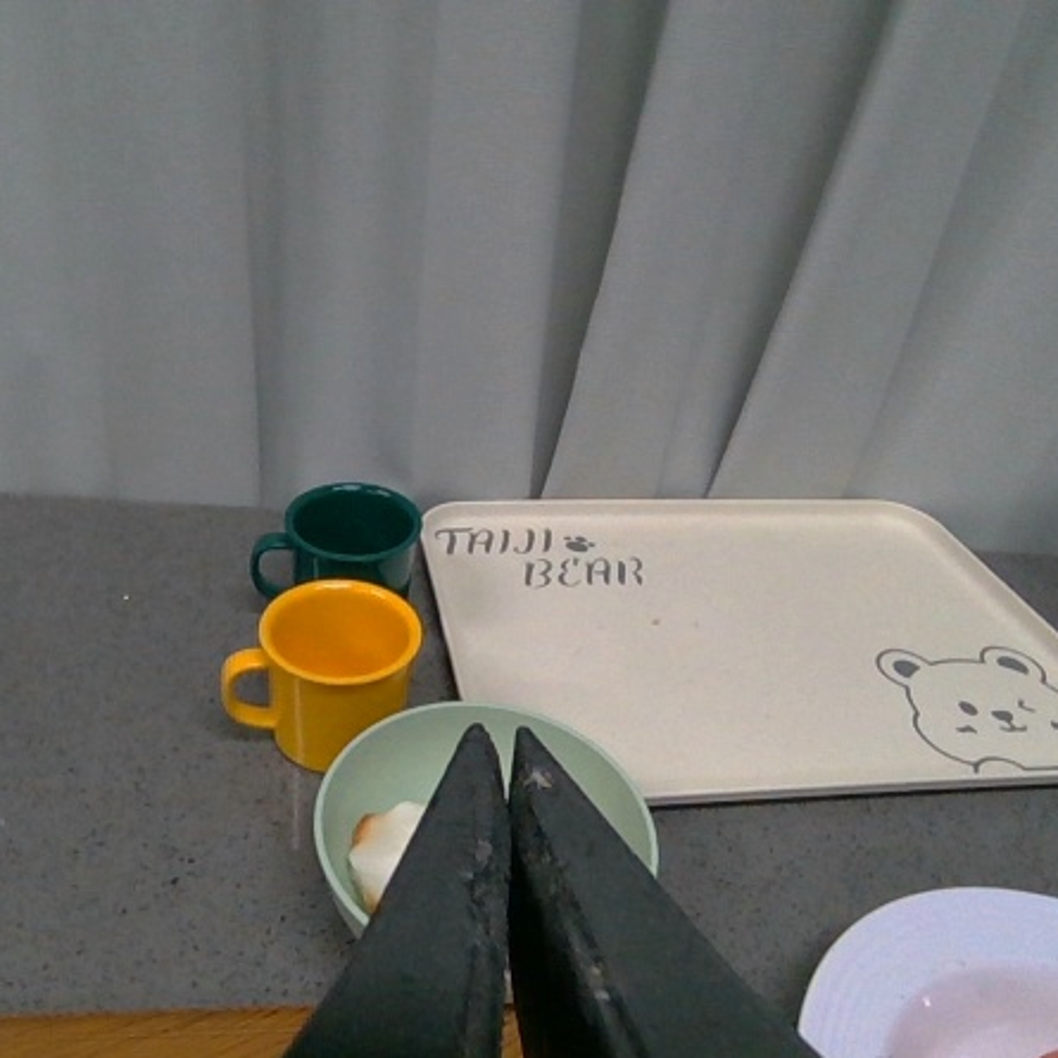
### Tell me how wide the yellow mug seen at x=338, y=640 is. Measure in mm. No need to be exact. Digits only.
77

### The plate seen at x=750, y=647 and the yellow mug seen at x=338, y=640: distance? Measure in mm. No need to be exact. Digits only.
254

